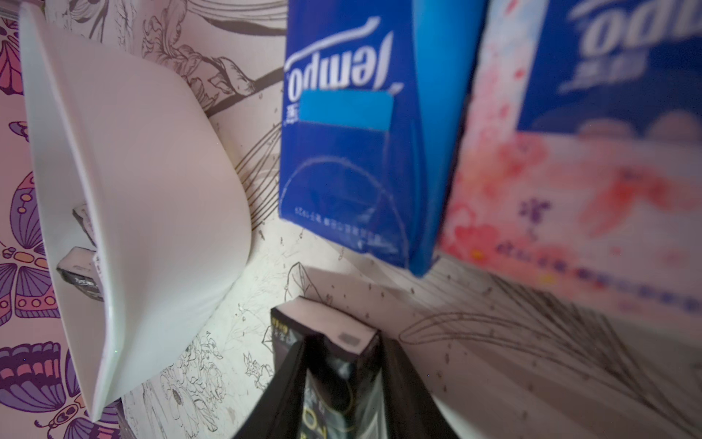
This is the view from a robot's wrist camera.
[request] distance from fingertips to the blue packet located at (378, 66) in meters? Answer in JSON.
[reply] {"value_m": 0.091}
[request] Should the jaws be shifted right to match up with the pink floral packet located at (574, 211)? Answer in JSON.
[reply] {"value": true}
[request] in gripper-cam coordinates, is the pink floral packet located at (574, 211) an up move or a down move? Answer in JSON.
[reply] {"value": "up"}
